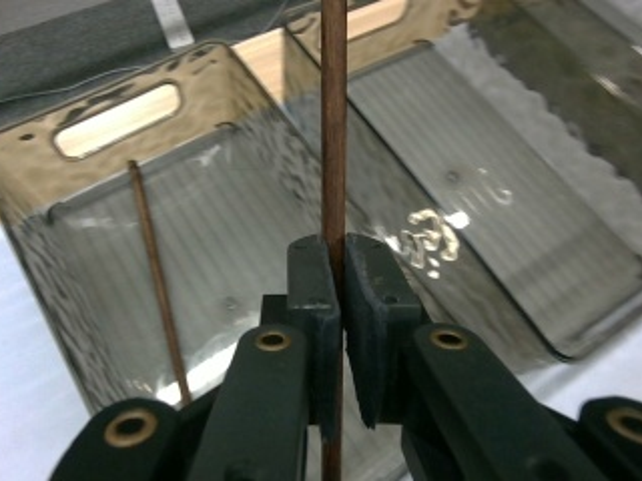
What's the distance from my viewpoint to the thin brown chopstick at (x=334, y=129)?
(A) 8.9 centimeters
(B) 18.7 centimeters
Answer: (A) 8.9 centimeters
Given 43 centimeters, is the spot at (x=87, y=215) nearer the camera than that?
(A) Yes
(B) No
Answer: (A) Yes
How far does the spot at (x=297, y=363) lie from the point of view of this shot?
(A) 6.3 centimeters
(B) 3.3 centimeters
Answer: (A) 6.3 centimeters
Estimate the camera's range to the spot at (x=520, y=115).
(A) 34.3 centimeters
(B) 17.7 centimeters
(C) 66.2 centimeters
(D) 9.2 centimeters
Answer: (A) 34.3 centimeters
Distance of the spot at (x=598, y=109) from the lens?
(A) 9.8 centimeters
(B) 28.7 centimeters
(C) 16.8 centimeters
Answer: (B) 28.7 centimeters
